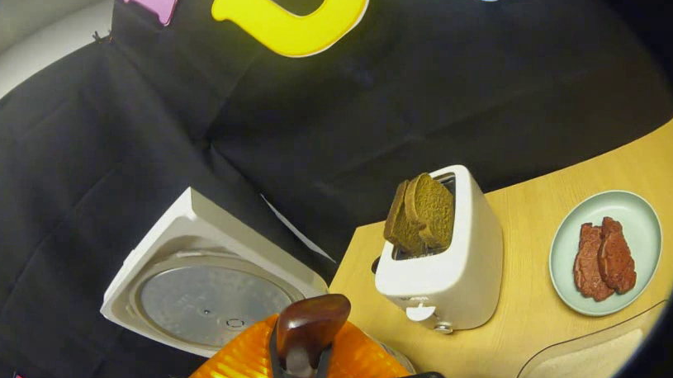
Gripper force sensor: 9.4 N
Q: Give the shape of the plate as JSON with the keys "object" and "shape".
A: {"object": "plate", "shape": "round"}
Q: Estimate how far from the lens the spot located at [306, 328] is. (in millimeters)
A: 85 millimeters.
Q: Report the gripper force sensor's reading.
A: 9.4 N
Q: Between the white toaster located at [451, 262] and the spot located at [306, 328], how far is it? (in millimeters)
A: 213 millimeters.
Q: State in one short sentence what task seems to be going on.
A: A robot gripper seems to be working in a toy kitchen setup, perhaps preparing a meal.
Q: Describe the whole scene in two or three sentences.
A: A light wooden surface holds a white toaster with two slices of brown bread and a pale green plate with two reddish-brown pieces that look like meat. A white sink-like basin sits to the left, and dark fabric hangs behind everything with a few colourful shapes near the top. Part of an orange gripper shows at the bottom edge, next to a glossy brown object.
